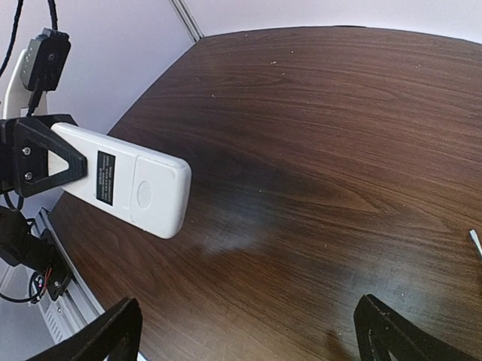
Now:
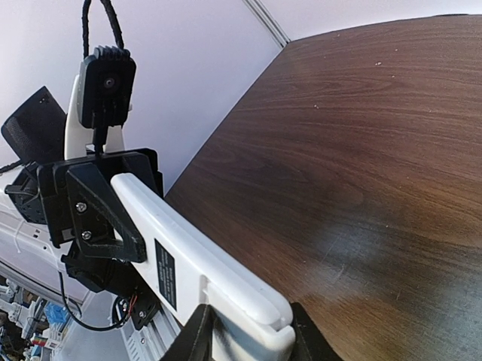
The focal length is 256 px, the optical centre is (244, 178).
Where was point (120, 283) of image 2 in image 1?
[35, 257]
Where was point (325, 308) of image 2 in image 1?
[210, 258]
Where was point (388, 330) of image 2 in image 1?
[262, 272]
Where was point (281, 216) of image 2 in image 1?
hidden
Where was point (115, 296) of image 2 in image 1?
[31, 272]
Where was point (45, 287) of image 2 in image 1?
out of view
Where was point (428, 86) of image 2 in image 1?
[311, 83]
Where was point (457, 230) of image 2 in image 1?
[319, 193]
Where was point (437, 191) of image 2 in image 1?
[304, 164]
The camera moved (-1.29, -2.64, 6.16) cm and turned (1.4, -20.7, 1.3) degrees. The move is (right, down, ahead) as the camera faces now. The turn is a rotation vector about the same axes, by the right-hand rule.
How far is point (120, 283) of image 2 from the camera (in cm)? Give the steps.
Match in image 1: (35, 257)
Lens distortion: too large to triangulate
Depth ≈ 38.9 cm
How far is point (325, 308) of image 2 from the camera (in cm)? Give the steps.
Match in image 1: (210, 258)
Lens distortion: too large to triangulate
Depth ≈ 21.6 cm
